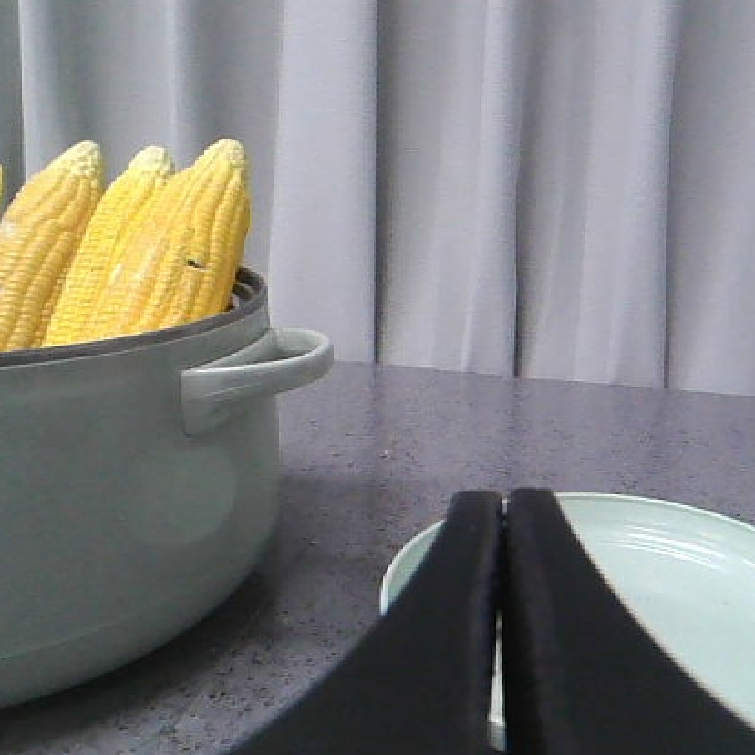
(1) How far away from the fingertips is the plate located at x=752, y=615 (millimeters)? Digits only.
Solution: 300
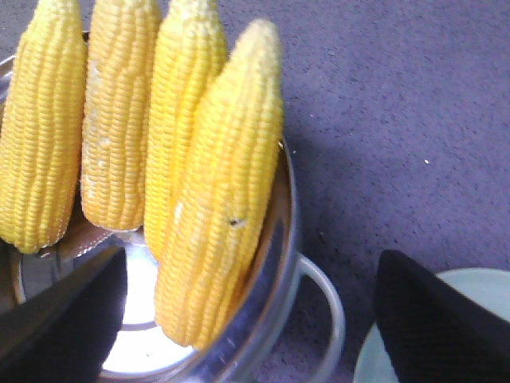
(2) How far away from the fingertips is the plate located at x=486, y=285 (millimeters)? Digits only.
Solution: 244
